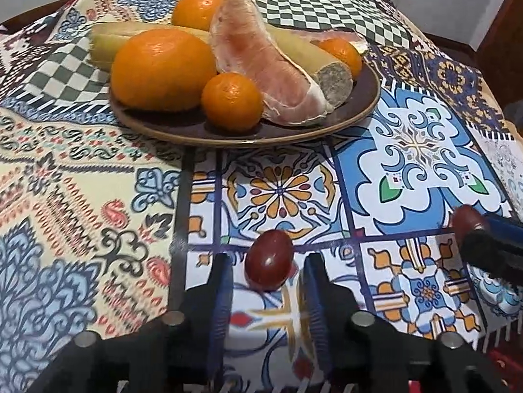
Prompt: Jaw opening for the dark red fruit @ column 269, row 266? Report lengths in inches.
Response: roughly 0.8in

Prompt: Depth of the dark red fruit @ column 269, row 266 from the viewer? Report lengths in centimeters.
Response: roughly 11.9cm

